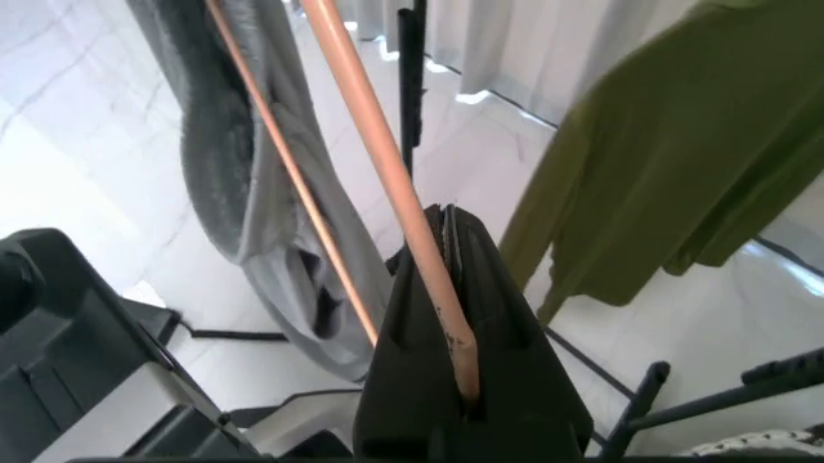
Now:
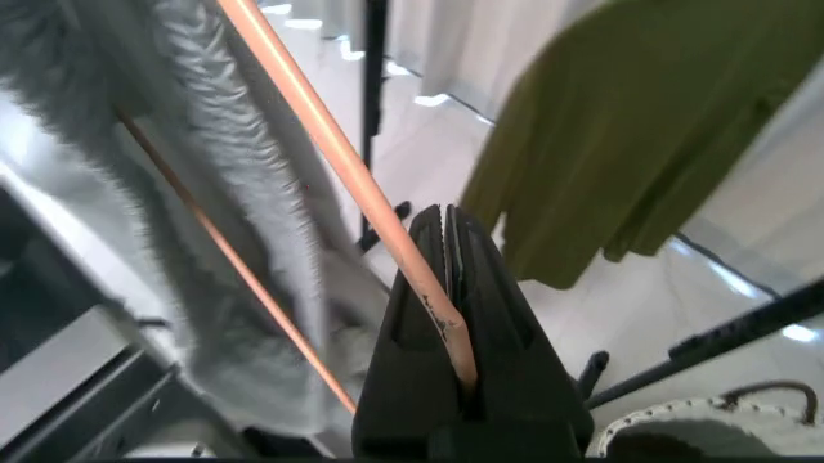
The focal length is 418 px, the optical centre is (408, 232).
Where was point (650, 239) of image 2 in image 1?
[718, 251]
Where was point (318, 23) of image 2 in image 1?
[355, 25]
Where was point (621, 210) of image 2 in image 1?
[685, 226]
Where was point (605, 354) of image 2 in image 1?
[666, 365]
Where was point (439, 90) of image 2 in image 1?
[480, 87]
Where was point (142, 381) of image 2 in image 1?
[192, 436]
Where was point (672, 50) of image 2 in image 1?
[751, 60]
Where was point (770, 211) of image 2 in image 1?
out of view
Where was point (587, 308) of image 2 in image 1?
[645, 315]
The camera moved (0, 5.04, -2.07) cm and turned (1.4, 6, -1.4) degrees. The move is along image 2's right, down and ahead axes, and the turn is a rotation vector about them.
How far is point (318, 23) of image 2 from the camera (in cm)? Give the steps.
Match in image 1: (355, 25)
Lens distortion: small
With the camera's turn undone = (355, 25) rotated by (-1.4, -6, 1.4) degrees = (316, 32)
Parallax in y = 32 - 23 = 9 px, too small to triangulate
Estimated depth: about 178.5 cm
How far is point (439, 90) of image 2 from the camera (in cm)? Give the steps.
Match in image 1: (480, 87)
Lens distortion: small
With the camera's turn undone = (480, 87) rotated by (-1.4, -6, 1.4) degrees = (438, 101)
Parallax in y = 101 - 90 = 11 px
Pixels from centre = 101 - 232 = -131 px
Depth = (focal length * move down - pixels from centre * move ahead) / parallax = (418 * 5.04 - (-131) * (-2.07)) / 11 = (2106.72 - 271.17) / 11 = 1835.55 / 11 = 166.9 cm
